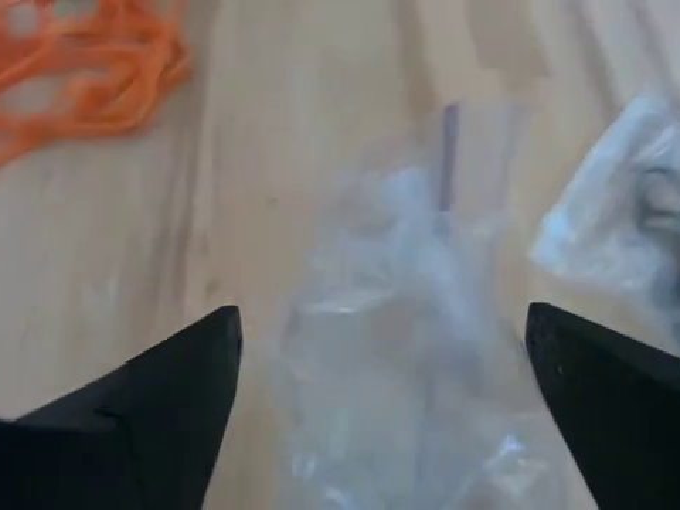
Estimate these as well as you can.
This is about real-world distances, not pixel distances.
Operator: Can you measure point (x=88, y=63) to point (x=9, y=206)?
Robot: The 3D distance between point (x=88, y=63) and point (x=9, y=206) comes to 6.5 cm.
Operator: Tell me how far into the scene point (x=543, y=160) sits, measured from the camera.
Robot: The camera sees point (x=543, y=160) at a depth of 21.9 cm.
Operator: Pick the farther one: point (x=169, y=486) or point (x=397, y=159).
Robot: Looking at point (x=169, y=486) and point (x=397, y=159), the one further back is point (x=397, y=159).
Operator: Can you tell how far point (x=88, y=63) is from the camera?
Robot: From the lens, point (x=88, y=63) is about 18.1 cm away.
Operator: Let me know the depth of point (x=340, y=479).
Robot: The image puts point (x=340, y=479) at a depth of 14.7 cm.
Operator: Work out how far point (x=408, y=173) is from the camera's viewpoint.
Robot: From the look of it, point (x=408, y=173) is 20.0 cm from the camera.
Operator: Kindly provide the distance between point (x=169, y=486) and point (x=397, y=159).
Robot: A straight line from point (x=169, y=486) to point (x=397, y=159) would be 16.0 cm long.
